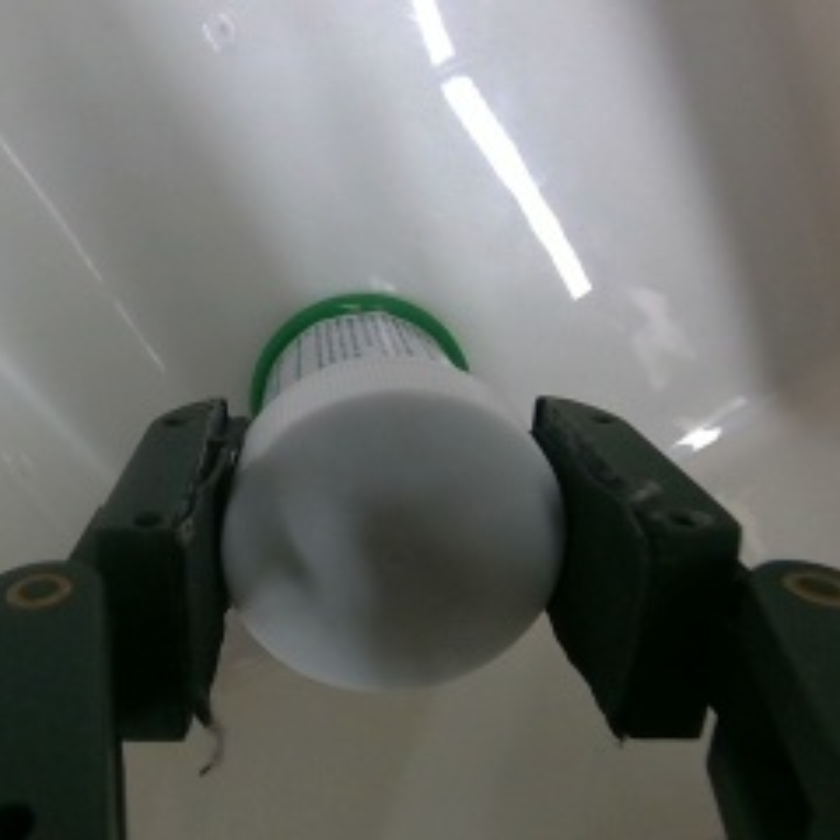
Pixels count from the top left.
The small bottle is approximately 0.04m in width.
